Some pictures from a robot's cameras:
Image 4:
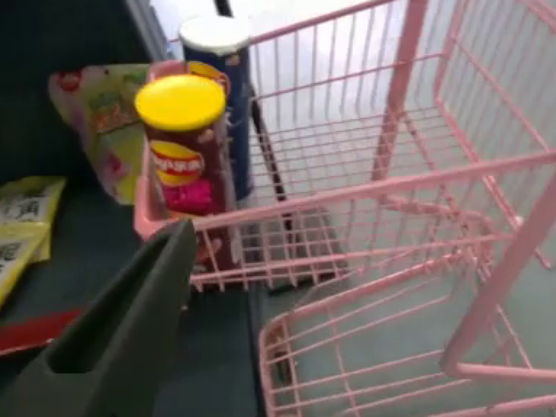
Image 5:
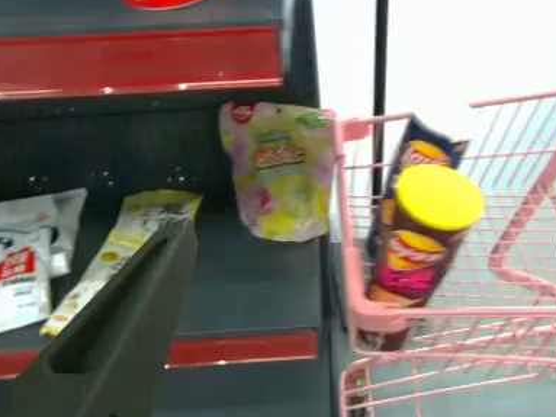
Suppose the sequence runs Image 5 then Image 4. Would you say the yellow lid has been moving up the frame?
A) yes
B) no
A
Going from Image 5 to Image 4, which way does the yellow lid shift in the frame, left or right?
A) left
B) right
A
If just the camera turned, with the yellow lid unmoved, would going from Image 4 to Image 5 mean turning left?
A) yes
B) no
A
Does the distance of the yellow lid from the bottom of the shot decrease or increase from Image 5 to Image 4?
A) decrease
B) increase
B
